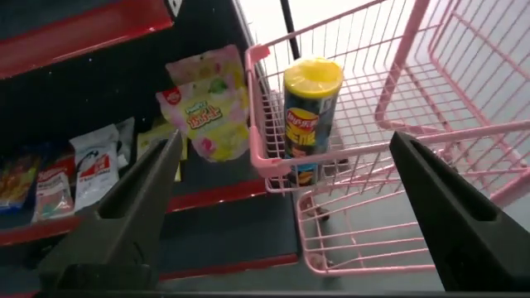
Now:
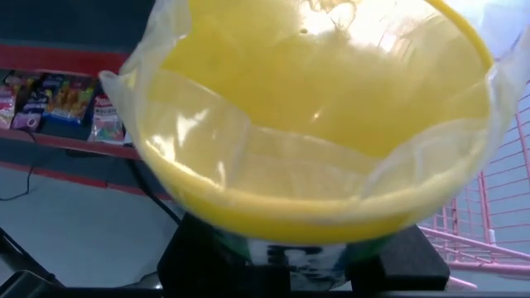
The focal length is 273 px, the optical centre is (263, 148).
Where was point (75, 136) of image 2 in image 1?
[17, 224]
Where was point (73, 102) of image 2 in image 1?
[13, 187]
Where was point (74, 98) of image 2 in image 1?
[15, 183]
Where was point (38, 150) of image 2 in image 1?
out of view
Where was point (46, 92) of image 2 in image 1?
out of view
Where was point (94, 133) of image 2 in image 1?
[38, 212]
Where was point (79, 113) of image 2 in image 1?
[19, 197]
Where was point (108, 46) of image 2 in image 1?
out of view
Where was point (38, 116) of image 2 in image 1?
out of view
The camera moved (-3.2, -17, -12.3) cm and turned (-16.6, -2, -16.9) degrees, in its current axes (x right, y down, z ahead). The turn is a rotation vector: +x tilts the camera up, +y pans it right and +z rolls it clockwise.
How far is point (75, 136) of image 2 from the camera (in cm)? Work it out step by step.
Same point in image 1: (17, 224)
Lens distortion: small
Without the rotation = (17, 224) rotated by (16.6, 2, 16.9) degrees = (34, 73)
Shift in y = 73 - 136 = -63 px
Pixels from centre = 73 - 148 = -75 px
Depth = (focal length * move down - pixels from centre * move ahead) / shift = (273 * (-17) - (-75) * (-12.3)) / (-63) = (-4641 - 922.5) / (-63) = -5563.5 / (-63) = 88.3 cm
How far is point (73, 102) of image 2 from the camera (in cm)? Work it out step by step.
Same point in image 1: (13, 187)
Lens distortion: small
Without the rotation = (13, 187) rotated by (16.6, 2, 16.9) degrees = (32, 34)
Shift in y = 34 - 102 = -68 px
Pixels from centre = 34 - 148 = -114 px
Depth = (focal length * move down - pixels from centre * move ahead) / shift = (273 * (-17) - (-114) * (-12.3)) / (-68) = (-4641 - 1402.2) / (-68) = -6043.2 / (-68) = 88.9 cm
